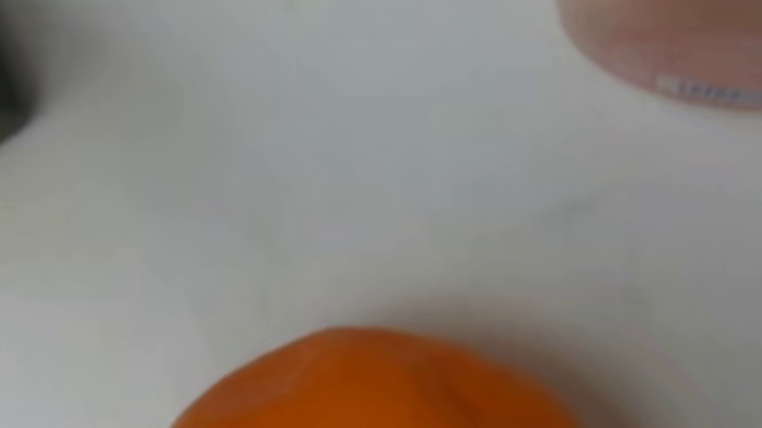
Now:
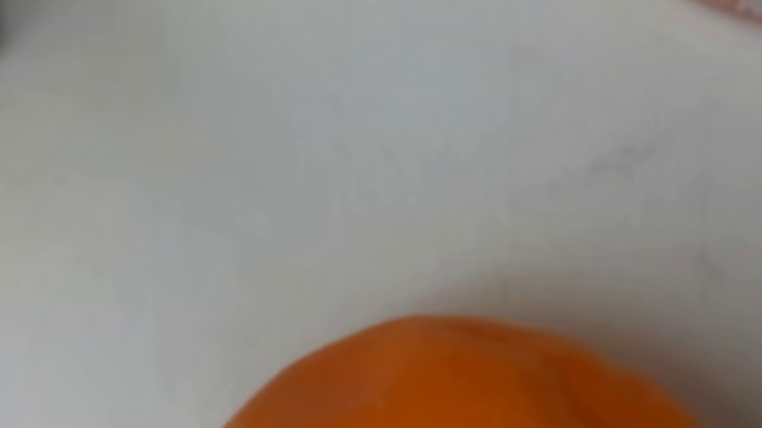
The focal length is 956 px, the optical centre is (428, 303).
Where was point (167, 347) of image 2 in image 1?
[182, 369]
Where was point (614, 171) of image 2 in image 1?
[570, 219]
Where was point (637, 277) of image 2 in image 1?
[589, 310]
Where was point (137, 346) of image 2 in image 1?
[156, 368]
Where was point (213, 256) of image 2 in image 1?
[224, 290]
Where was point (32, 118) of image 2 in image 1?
[69, 170]
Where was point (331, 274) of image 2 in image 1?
[327, 306]
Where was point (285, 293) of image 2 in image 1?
[286, 322]
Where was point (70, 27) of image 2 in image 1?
[104, 92]
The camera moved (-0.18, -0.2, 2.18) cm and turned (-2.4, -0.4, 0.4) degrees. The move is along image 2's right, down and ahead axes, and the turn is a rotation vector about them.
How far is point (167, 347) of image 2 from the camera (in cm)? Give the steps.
Match in image 1: (182, 369)
Lens distortion: small
With the camera's turn undone = (182, 369) rotated by (2.4, 0.4, -0.4) degrees = (190, 330)
Shift in x = 190 - 167 = 23 px
Pixels from centre = 190 - 428 = -238 px
Depth = (focal length * move right - pixels from centre * move ahead) / shift = (956 * (-0.18) - (-238) * 2.18) / 23 = (-172.08 - (-518.84)) / 23 = 346.76 / 23 = 15.1 cm
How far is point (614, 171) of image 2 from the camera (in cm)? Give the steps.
Match in image 1: (570, 219)
Lens distortion: small
With the camera's turn undone = (570, 219) rotated by (2.4, 0.4, -0.4) degrees = (577, 177)
Shift in x = 577 - 614 = -37 px
Pixels from centre = 577 - 428 = 149 px
Depth = (focal length * move right - pixels from centre * move ahead) / shift = (956 * (-0.18) - 149 * 2.18) / (-37) = (-172.08 - 324.82) / (-37) = -496.9 / (-37) = 13.4 cm
